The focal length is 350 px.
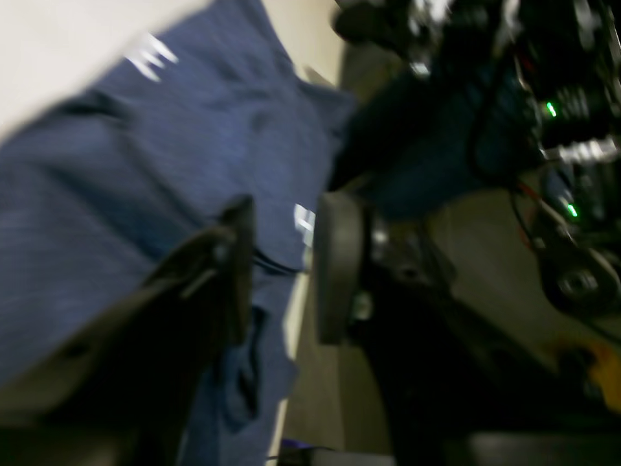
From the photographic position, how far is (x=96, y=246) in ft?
0.571

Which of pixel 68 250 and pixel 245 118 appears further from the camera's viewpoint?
pixel 245 118

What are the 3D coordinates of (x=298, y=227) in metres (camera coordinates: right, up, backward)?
(-0.010, 0.004, -0.302)

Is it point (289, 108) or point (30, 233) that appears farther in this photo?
point (289, 108)

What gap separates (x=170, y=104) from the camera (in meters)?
0.245

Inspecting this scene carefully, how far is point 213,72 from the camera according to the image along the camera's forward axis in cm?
28.7

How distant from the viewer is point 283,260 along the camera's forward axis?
0.915 ft

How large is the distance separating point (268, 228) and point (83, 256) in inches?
5.26

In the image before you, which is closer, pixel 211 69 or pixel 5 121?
pixel 5 121

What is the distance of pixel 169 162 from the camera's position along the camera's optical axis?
224 millimetres

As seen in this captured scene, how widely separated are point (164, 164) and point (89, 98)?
0.055 m

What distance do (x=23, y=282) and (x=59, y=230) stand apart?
29mm

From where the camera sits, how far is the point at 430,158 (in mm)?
694

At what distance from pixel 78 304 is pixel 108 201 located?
5.8cm

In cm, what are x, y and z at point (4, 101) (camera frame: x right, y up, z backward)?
(-16.8, 7.2, -18.7)

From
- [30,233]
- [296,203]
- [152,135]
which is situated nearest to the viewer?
[30,233]

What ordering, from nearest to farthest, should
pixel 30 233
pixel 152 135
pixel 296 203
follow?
pixel 30 233, pixel 152 135, pixel 296 203

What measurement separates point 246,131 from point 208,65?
6.3 cm

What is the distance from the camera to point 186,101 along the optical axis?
10.05 inches

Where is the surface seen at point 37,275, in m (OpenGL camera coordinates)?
(-0.121, -0.019, -0.150)

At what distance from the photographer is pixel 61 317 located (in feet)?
0.490

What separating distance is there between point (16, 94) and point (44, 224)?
9.1cm

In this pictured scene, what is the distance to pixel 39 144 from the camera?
0.174 meters
